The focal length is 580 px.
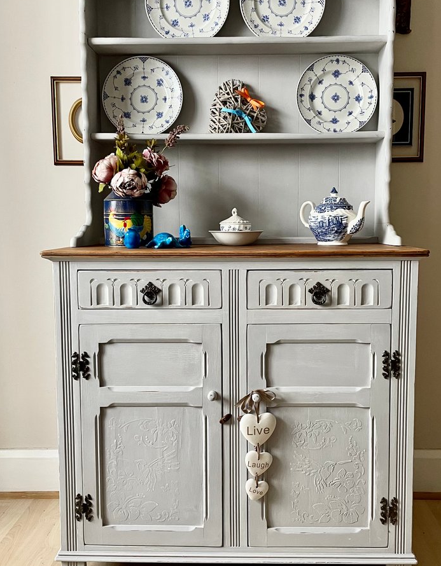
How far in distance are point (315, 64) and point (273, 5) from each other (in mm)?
255

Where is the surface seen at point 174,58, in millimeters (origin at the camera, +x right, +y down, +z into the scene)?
(-170, -839, 2130)

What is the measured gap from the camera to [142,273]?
5.62ft

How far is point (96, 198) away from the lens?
2120 mm

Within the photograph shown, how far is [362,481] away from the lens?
175 cm

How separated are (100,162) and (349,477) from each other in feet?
4.17

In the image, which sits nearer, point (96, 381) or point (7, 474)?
point (96, 381)

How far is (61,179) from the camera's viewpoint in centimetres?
231

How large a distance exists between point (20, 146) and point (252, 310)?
124 centimetres

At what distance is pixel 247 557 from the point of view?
178cm

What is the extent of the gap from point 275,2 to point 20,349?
1.68m

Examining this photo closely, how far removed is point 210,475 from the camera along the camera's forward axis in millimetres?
1766

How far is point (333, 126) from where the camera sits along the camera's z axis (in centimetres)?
207

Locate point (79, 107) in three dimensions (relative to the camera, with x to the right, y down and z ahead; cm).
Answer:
(-55, -69, 226)

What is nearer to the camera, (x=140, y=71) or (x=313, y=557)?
(x=313, y=557)

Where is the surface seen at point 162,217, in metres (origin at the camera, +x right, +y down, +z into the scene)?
(-0.22, -0.25, 2.20)

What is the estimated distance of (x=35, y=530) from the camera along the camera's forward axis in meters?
2.18

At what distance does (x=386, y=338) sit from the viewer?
1693 mm

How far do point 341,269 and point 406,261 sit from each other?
0.62 feet

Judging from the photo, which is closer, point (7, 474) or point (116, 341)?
point (116, 341)

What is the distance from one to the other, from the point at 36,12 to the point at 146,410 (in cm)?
158
